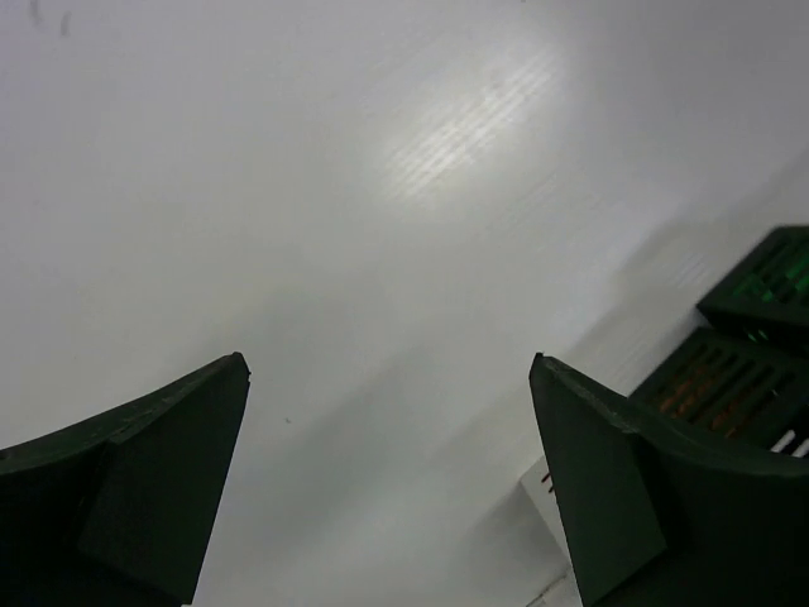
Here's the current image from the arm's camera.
Along the gripper's pointing direction, the black bins at (728, 381) lies ahead of the fingertips by 5.6 cm.
The left/right displacement of the black bins at (728, 381) relative to the tool tip is 18.0 cm right.
